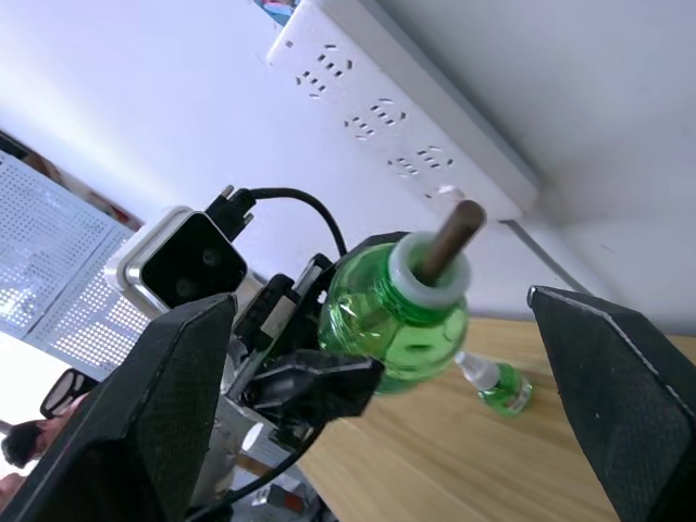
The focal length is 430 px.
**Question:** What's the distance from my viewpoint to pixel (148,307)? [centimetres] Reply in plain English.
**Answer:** From where the picture was taken, pixel (148,307) is about 18.1 cm away.

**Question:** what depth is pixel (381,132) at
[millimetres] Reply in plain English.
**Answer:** Measured from the camera, pixel (381,132) is 265 mm away.

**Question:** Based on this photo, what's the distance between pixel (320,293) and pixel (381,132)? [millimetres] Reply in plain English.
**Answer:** The distance from pixel (320,293) to pixel (381,132) is 114 mm.

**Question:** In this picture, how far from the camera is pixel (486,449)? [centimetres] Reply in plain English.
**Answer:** The range from the camera to pixel (486,449) is 37.0 cm.

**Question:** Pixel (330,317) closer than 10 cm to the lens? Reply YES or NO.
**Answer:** NO

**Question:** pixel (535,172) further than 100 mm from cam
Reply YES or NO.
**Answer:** YES

